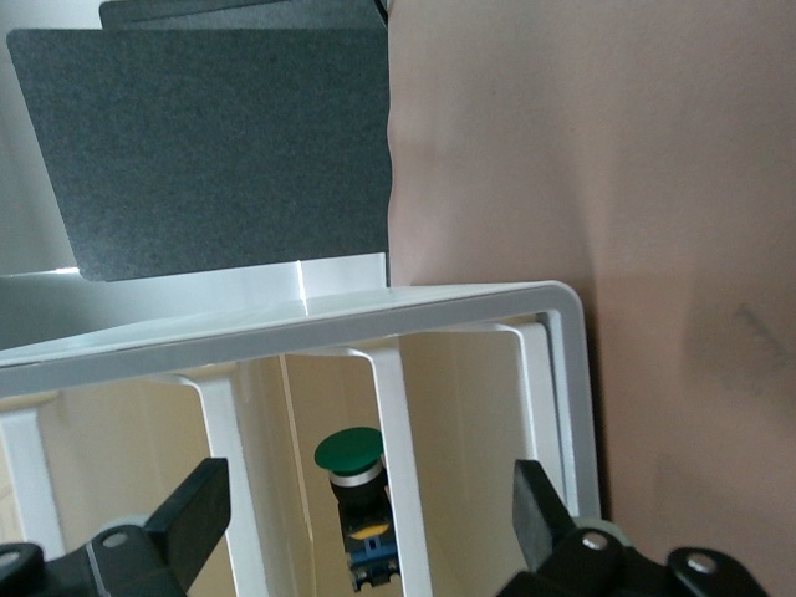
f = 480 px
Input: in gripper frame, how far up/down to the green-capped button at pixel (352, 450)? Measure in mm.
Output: down 22
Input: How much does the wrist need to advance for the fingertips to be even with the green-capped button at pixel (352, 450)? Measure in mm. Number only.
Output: 85
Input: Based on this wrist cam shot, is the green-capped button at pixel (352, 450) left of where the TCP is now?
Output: yes
